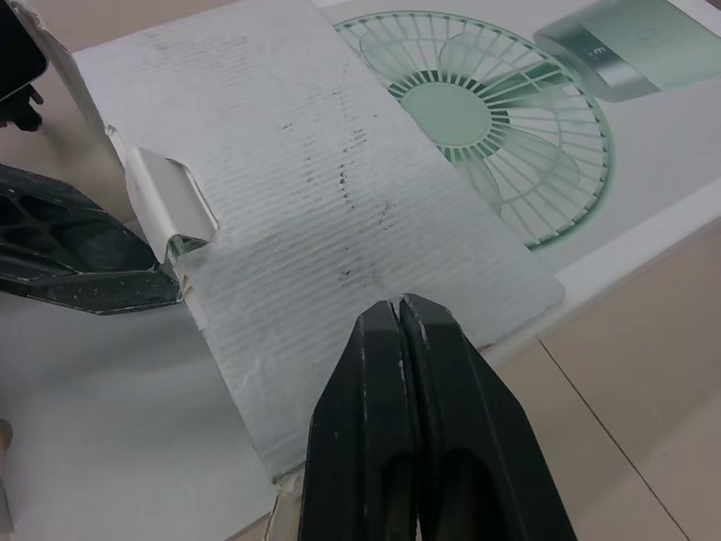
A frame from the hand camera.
How far does the point at (629, 118) sit from the point at (659, 112)? (Unit: cm)
=> ~1.3 cm
How far does the point at (610, 512) sit from the point at (426, 34)? (Unit: cm)
=> ~20.5 cm
How far does the point at (691, 116) sit from the point at (406, 23)? (Unit: cm)
=> ~10.6 cm
